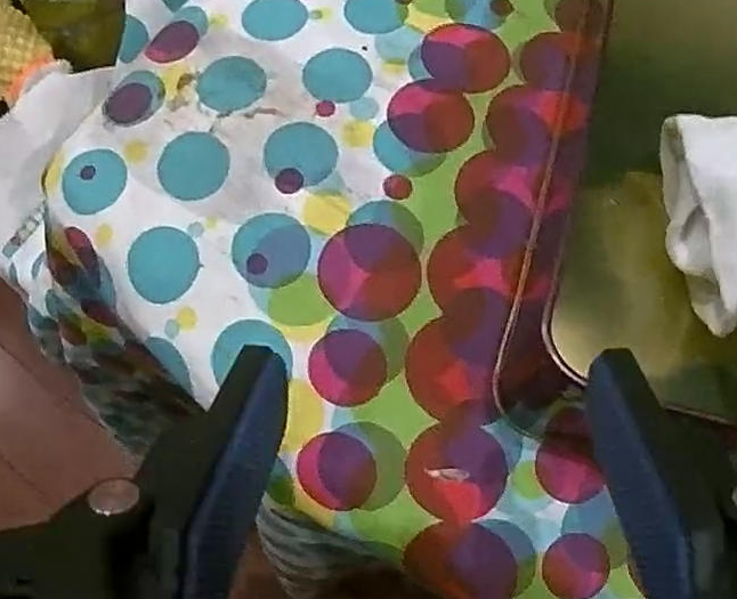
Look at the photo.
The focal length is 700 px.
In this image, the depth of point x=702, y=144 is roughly 17.6 cm.
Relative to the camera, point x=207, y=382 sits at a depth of 20.2 cm.
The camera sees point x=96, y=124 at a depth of 22.8 cm.
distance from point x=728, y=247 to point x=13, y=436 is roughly 81.8 cm
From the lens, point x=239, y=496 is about 9.4 cm away.
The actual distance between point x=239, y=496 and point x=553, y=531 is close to 12.1 cm.
